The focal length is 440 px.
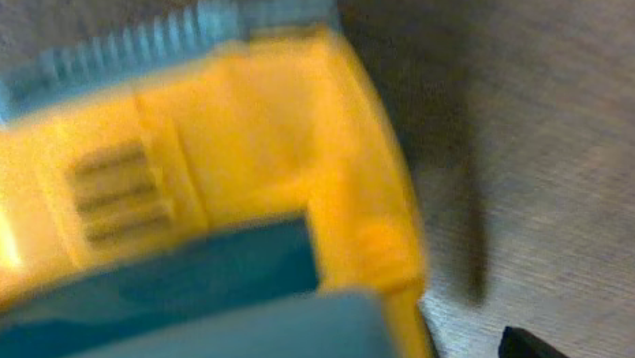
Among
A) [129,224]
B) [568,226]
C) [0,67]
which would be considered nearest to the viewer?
[129,224]

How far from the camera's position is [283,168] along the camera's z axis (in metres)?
0.060

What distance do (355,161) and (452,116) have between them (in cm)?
3.9

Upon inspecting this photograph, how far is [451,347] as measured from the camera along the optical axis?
110mm

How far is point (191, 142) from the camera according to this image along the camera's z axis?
5.8 cm

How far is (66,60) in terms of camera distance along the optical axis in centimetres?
7.7

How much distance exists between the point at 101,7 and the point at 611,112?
10.3cm

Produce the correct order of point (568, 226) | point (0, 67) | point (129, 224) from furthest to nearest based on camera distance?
point (568, 226) → point (0, 67) → point (129, 224)

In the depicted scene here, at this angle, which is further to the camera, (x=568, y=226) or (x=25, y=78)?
(x=568, y=226)

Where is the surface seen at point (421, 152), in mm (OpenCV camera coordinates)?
(21, -5, 93)

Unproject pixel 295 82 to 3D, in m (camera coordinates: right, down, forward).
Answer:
(-0.003, -0.013, 0.061)

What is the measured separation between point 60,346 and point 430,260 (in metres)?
0.075

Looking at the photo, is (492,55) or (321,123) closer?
(321,123)

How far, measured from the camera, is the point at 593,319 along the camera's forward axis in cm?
11.3

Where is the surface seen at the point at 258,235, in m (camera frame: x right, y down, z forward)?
(-0.008, 0.007, 0.058)

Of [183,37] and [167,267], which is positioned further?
[183,37]

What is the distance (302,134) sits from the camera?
0.061 m

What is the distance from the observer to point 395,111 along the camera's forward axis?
3.51 inches

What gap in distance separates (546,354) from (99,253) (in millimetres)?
77

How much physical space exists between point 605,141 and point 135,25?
98mm

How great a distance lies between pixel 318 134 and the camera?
0.061 m

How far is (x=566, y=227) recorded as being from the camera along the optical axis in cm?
10.4
